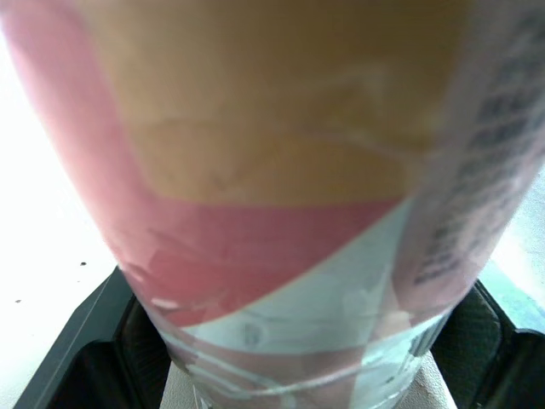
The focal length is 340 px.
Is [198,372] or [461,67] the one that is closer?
[461,67]

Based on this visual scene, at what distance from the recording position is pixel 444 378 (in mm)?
71

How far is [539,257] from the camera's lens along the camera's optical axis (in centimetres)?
10.8

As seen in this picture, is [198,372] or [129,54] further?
[198,372]

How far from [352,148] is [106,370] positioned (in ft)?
0.192

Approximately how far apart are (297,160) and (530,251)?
0.108 meters

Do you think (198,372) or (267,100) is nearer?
(267,100)

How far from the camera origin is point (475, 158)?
50 millimetres

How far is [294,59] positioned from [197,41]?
1.2 cm

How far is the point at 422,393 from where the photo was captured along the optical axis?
0.085 meters

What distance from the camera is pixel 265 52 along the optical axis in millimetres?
39

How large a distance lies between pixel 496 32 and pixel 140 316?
0.073m

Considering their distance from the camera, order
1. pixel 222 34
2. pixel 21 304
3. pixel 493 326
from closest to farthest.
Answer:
pixel 222 34, pixel 493 326, pixel 21 304

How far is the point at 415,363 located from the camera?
70mm

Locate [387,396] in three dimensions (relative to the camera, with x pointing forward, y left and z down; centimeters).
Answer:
(7.1, -2.5, 4.2)

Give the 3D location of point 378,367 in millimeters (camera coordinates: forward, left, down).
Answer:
(63, -20, 31)

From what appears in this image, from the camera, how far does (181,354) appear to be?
6.6 centimetres

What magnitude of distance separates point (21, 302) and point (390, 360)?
11.4 cm

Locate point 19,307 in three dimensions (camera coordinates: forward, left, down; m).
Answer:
(0.107, 0.083, 0.034)

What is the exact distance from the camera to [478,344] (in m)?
0.064

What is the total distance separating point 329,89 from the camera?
0.134ft

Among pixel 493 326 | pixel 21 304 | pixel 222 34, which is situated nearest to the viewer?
pixel 222 34
